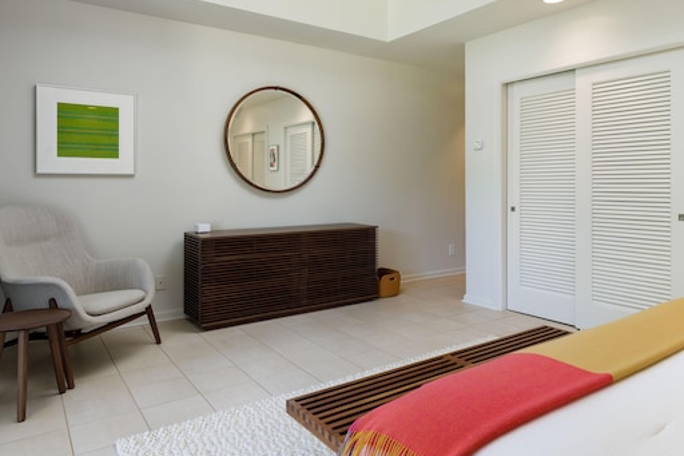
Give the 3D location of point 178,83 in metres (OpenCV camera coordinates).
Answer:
(-1.33, -1.18, 4.18)

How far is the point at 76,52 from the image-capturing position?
3800 mm

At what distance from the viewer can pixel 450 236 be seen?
598 cm

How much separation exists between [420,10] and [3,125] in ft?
10.7

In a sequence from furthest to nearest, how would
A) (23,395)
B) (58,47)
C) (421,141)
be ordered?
(421,141) → (58,47) → (23,395)

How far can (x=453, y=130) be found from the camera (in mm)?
5920

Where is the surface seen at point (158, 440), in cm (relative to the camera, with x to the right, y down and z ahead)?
(-78, 91, 220)

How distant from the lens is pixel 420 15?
13.8 feet

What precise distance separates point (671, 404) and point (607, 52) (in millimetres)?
2926

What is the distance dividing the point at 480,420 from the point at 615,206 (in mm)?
2855

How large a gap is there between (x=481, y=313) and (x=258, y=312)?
1.88 m

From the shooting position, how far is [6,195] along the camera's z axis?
3620 mm

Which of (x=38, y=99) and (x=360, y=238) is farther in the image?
(x=360, y=238)

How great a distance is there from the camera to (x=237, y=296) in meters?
4.02

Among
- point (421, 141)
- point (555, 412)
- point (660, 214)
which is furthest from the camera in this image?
point (421, 141)

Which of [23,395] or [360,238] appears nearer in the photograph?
[23,395]

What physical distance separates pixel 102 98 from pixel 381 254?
9.83ft

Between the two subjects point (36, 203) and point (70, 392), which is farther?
point (36, 203)

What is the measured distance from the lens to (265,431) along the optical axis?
7.36 ft

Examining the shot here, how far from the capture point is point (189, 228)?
14.1ft

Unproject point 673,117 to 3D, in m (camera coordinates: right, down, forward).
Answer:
(2.12, -0.71, 3.05)

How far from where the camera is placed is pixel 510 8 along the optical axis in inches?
142

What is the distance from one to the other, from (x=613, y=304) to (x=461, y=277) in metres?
2.49
